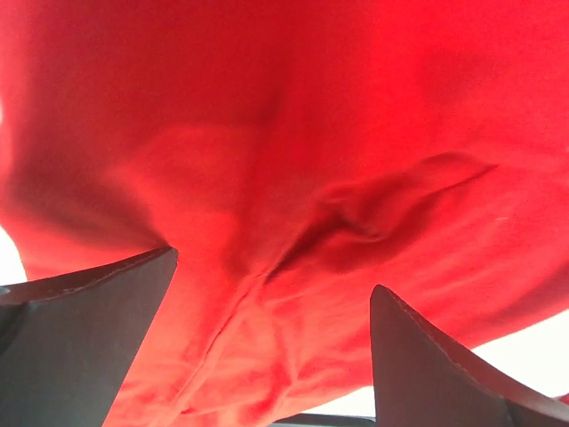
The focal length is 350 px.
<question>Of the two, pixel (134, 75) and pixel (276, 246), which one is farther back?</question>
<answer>pixel (276, 246)</answer>
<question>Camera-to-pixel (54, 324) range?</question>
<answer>7.6 cm</answer>
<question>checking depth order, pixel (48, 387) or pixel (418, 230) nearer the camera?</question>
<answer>pixel (48, 387)</answer>
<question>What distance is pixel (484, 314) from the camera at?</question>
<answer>18.0 cm</answer>
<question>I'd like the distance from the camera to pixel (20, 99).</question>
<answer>10.0 cm</answer>
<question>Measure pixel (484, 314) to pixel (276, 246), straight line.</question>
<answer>12.1 cm</answer>
